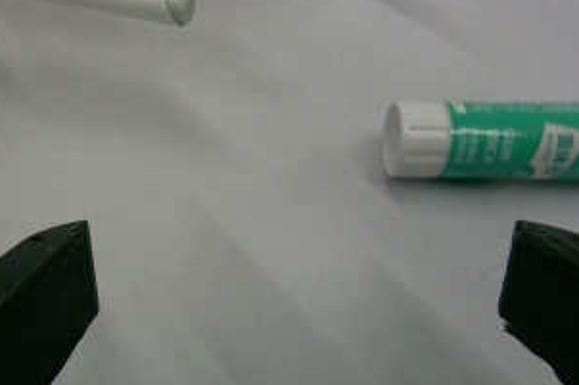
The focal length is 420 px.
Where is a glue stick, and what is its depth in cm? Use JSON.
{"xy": [522, 140], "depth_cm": 12.5}
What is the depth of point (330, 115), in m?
0.16
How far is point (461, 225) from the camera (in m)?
0.14
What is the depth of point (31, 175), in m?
0.15
